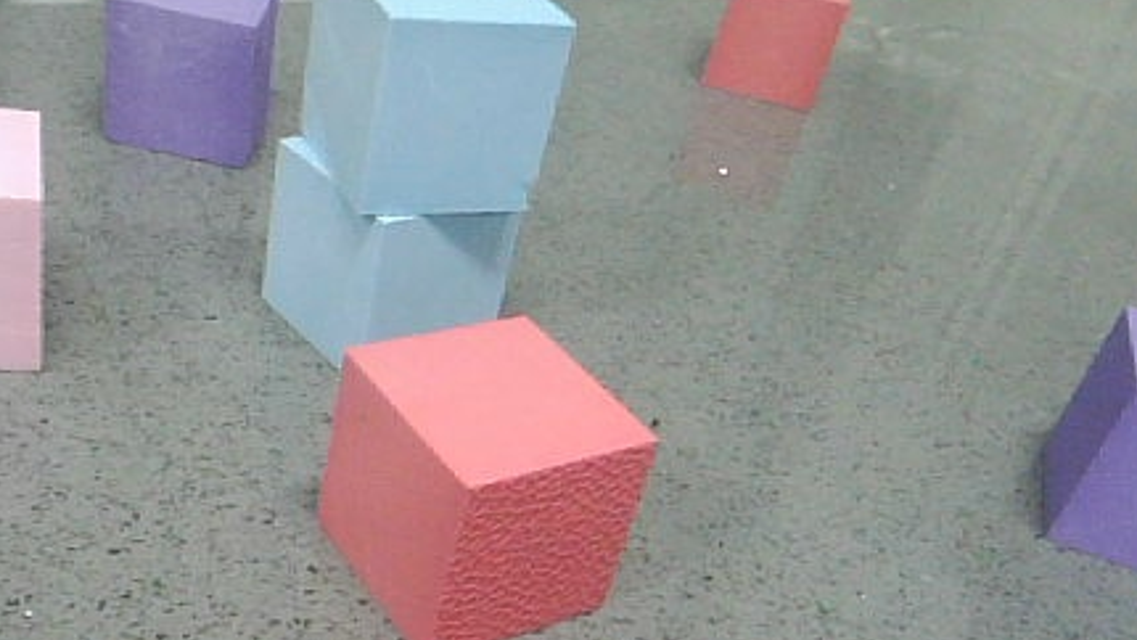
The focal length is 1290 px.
Input: Could you tell me whether the block at (485, 472) would fit into a gap 5.6 inches wide?
Output: yes
Input: the depth at the block at (485, 472)? Use a full sentence.
Output: The estimated depth of the block at (485, 472) from the camera is 12 inches.
